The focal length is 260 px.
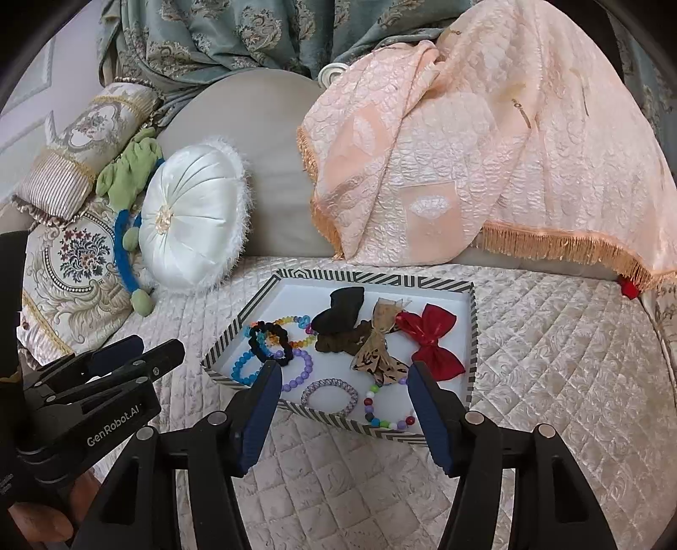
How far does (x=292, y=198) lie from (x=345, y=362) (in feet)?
1.261

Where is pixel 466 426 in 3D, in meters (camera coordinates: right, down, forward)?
(0.041, 0.041, 0.070)

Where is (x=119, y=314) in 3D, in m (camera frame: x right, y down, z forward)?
(-0.597, 0.038, 0.518)

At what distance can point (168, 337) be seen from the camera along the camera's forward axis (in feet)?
1.422

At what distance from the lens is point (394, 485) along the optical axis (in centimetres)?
19.5

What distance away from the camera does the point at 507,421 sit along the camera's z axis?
8.38 inches

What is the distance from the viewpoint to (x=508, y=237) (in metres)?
0.355

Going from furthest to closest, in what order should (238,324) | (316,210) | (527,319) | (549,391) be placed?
(316,210) > (238,324) > (527,319) > (549,391)

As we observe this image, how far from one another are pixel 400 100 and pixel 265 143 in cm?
30.5

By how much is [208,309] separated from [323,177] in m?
0.344

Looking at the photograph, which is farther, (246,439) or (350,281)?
(350,281)

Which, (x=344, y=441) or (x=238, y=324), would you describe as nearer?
(x=344, y=441)

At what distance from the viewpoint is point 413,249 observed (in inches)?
17.45

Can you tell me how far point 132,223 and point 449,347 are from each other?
33.84 inches

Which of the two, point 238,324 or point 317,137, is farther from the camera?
point 317,137

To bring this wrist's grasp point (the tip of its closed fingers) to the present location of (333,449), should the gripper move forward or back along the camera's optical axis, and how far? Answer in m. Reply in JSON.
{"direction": "forward", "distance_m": 0.108}

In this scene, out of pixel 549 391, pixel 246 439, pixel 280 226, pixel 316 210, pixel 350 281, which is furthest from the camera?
pixel 280 226

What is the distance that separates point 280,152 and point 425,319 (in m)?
0.447

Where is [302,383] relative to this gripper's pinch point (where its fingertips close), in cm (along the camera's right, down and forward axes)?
(-4.7, 6.5, 17.7)

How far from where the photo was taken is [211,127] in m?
0.515

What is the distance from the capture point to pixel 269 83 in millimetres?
433

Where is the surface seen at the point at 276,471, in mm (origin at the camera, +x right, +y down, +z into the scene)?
(-66, 178, 224)

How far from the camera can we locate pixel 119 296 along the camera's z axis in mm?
518

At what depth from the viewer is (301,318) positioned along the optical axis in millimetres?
395

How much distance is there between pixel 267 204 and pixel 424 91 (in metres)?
0.418

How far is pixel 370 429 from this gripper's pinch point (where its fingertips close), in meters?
0.128

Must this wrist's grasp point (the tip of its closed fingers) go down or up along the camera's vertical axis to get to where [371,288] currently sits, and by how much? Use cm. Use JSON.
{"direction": "up", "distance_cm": 5.4}
